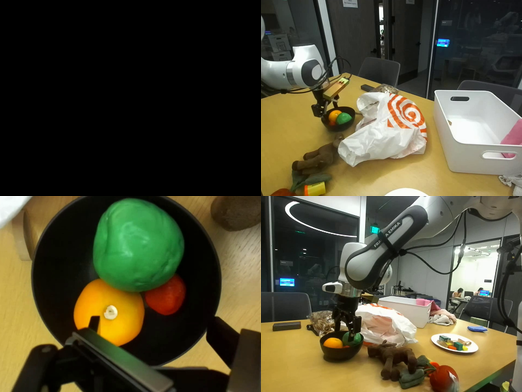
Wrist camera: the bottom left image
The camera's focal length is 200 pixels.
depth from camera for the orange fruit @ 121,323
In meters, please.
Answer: approx. 0.198 m
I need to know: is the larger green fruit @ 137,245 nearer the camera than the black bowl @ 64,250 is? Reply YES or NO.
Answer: YES
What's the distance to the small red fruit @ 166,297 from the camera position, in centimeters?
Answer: approx. 20.9 cm
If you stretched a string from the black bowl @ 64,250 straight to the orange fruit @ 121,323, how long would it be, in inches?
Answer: approx. 3.7 in
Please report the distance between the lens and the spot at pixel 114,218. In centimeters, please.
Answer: approx. 14.4 cm
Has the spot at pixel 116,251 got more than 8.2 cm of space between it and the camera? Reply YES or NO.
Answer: YES
